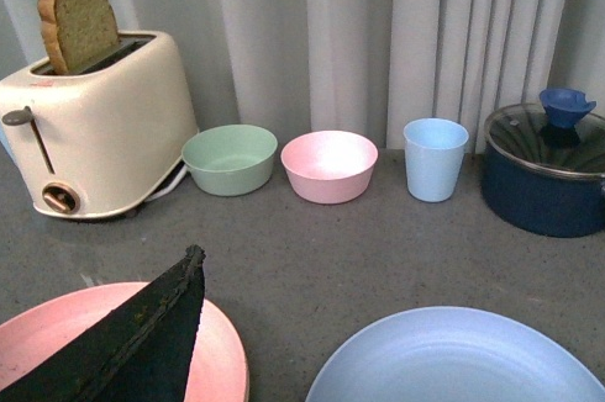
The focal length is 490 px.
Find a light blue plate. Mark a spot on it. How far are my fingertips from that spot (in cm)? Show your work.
Where the fingertips would meet: at (401, 270), depth ≈ 10.0 cm
Light blue plate: at (438, 376), depth ≈ 38.2 cm
Forward = object depth - fingertip depth = 38.2 - 10.0 = 28.2 cm
Right of the fingertips ≈ 5.1 cm
Down from the fingertips ≈ 14.7 cm
Total distance = √(forward² + right² + down²) = √(28.2² + 5.1² + 14.7²) = 32.2 cm
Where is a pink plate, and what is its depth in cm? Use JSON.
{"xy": [26, 339], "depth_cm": 38.4}
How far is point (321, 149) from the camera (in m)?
0.646
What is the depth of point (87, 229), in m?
0.540
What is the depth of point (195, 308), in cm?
9.4
